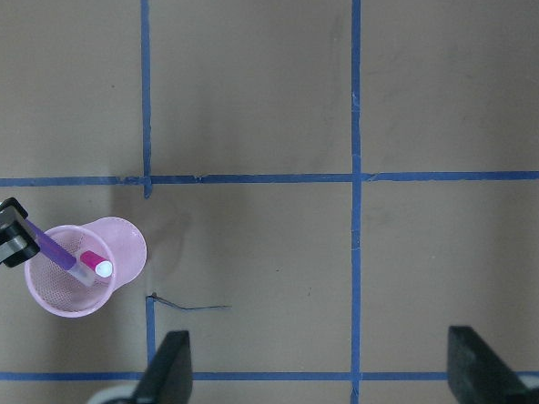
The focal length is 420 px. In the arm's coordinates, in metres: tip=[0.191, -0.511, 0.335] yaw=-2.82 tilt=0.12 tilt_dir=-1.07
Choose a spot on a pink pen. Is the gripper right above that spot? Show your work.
Pink pen: pixel (94, 260)
Where the gripper would land: (303, 235)
Error right in the image ≈ -0.206 m
Error up in the image ≈ -0.010 m
Image right, in the arm's axes = (cos(yaw), sin(yaw)) = (cos(-2.82), sin(-2.82)) = (-0.949, -0.316)
Image up, in the arm's axes = (-sin(yaw), cos(yaw)) = (0.316, -0.949)
Move = error right × image right + error up × image up = -0.206 × (-0.949, -0.316) + (-0.010) × (0.316, -0.949) = (0.192, 0.075) m
Goal = tip + move = (0.191, -0.511) + (0.192, 0.075) = (0.383, -0.436) m
Length of the move = √(0.192² + 0.075²) = 0.206 m
Lined up (within 0.02 m)? 0.206 ≥ 0.02, so no
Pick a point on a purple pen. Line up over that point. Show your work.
Purple pen: pixel (51, 248)
Where the gripper would land: (303, 235)
Error right in the image ≈ -0.233 m
Error up in the image ≈ 0.007 m (as if seen from straight overhead; perspective puts the point's pixel below the landing spot)
Image right, in the arm's axes = (cos(yaw), sin(yaw)) = (cos(-2.82), sin(-2.82)) = (-0.949, -0.316)
Image up, in the arm's axes = (-sin(yaw), cos(yaw)) = (0.316, -0.949)
Move = error right × image right + error up × image up = -0.233 × (-0.949, -0.316) + 0.007 × (0.316, -0.949) = (0.223, 0.067) m
Goal = tip + move = (0.191, -0.511) + (0.223, 0.067) = (0.414, -0.444) m
Length of the move = √(0.223² + 0.067²) = 0.233 m
Already lined up (within 0.02 m)? 0.233 ≥ 0.02, so no
